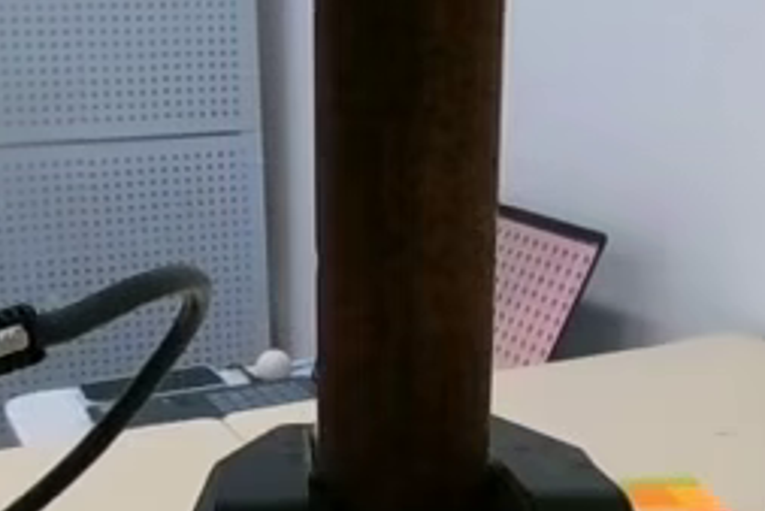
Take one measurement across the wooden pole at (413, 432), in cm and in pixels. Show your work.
Real size: about 1.1 cm
Opposite edges: (322, 432), (485, 432)
Apparent size = 485 - 322 = 163 px
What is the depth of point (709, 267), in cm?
86.0
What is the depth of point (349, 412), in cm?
8.0
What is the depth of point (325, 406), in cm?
8.2
